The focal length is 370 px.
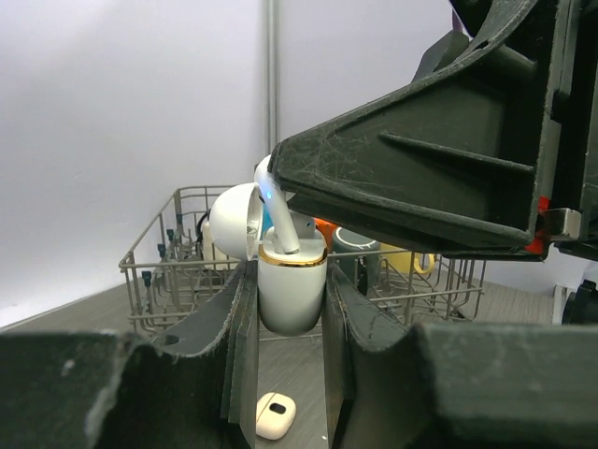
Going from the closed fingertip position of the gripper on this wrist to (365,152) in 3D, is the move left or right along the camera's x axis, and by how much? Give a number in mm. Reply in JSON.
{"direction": "right", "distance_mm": 23}

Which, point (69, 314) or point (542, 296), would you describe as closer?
point (69, 314)

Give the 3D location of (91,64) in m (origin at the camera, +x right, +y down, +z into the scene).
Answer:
(-0.364, -0.283, 0.631)

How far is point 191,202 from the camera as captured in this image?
0.857m

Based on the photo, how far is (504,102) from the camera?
123 millimetres

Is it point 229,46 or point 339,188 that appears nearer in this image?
point 339,188

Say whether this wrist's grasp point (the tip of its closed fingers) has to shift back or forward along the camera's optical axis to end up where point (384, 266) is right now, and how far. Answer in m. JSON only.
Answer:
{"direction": "forward", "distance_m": 0.524}

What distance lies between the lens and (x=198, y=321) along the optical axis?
3.41 inches

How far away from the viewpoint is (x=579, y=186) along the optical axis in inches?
4.50

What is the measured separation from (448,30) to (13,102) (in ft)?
2.515

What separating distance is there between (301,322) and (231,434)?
4.4 cm

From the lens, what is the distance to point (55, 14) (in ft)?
1.898

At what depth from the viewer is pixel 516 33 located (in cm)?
12.1

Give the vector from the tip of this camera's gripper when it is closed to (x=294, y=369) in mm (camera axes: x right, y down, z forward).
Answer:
(-4, 173, 344)

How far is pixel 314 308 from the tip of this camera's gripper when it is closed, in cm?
3.4

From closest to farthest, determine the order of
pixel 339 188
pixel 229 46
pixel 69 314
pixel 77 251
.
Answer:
pixel 339 188, pixel 69 314, pixel 77 251, pixel 229 46

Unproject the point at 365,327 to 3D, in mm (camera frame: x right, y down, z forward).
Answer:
(15, 23, 82)

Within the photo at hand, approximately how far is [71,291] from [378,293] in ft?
1.859

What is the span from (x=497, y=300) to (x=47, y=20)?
2.946 feet

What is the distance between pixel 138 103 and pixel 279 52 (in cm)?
40.4

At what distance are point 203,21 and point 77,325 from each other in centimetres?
65.0

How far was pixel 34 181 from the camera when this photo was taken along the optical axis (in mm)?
601

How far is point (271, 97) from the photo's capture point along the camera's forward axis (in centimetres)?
96.9

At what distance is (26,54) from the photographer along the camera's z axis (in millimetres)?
560

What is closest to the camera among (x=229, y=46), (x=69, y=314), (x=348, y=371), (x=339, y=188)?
(x=348, y=371)

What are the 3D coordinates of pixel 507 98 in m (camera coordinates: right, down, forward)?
(0.070, -0.043, 0.123)

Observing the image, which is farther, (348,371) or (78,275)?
(78,275)
